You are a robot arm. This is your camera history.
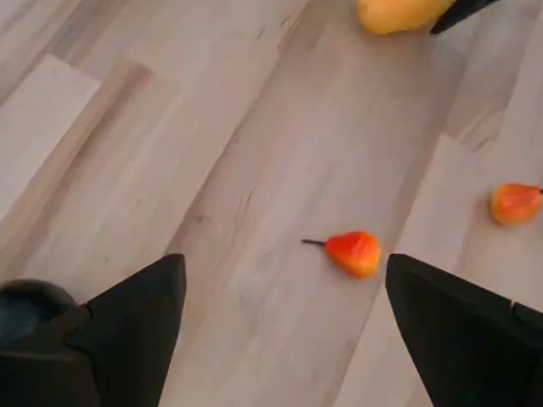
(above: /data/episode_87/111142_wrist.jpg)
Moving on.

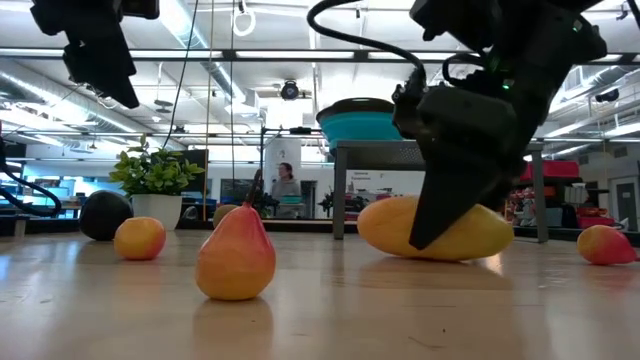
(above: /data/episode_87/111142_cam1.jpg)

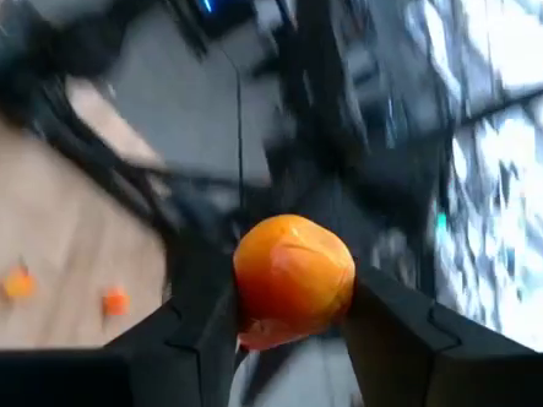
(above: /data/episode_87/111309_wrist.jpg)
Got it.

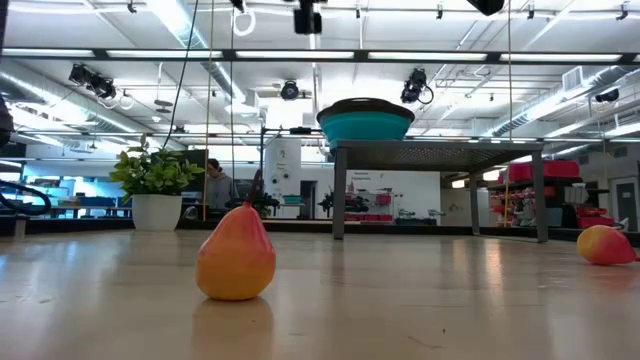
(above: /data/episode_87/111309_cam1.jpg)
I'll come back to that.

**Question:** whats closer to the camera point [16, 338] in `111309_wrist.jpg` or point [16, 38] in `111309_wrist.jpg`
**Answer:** point [16, 338] in `111309_wrist.jpg`

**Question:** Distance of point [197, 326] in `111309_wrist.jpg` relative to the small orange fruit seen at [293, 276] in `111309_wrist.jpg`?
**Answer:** approx 29 mm

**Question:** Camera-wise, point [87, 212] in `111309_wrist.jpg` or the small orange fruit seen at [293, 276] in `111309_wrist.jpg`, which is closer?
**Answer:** The small orange fruit seen at [293, 276] in `111309_wrist.jpg` is closer to the camera.

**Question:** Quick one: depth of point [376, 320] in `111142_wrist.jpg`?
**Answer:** Looks like 269 mm.

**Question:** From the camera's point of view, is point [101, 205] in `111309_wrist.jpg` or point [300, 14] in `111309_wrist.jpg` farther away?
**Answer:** Point [101, 205] in `111309_wrist.jpg` is the more distant one.

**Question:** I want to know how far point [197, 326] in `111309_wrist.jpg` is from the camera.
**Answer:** Its depth is about 66 mm.

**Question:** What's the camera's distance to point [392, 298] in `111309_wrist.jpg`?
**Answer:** It's 78 mm away.

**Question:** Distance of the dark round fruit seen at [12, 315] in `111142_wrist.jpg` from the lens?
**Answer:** I'd say 180 mm.

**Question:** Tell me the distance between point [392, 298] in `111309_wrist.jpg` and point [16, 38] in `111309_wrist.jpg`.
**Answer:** Just about 569 mm.

